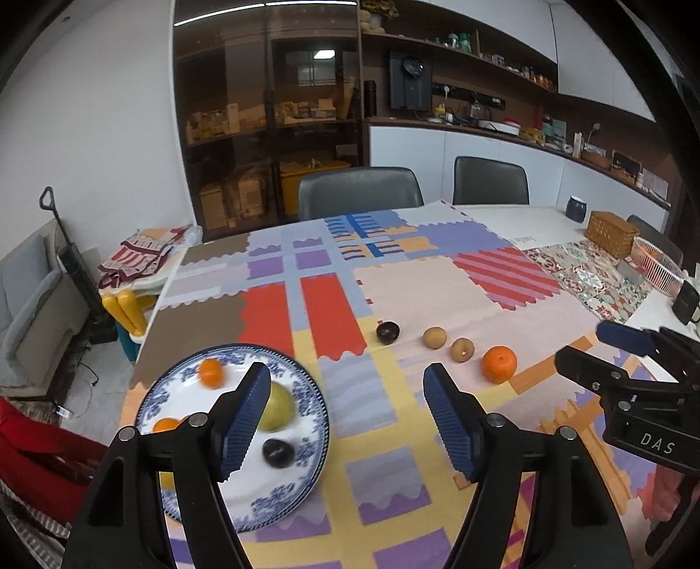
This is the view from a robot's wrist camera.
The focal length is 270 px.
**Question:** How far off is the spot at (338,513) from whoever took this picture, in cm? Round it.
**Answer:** 17 centimetres.

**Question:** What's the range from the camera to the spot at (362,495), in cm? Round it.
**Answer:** 18 centimetres.

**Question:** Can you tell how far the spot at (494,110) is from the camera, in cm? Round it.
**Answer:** 138 centimetres.

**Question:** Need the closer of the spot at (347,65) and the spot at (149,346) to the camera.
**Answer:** The spot at (149,346).

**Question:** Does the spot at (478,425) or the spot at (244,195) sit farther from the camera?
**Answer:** The spot at (244,195).

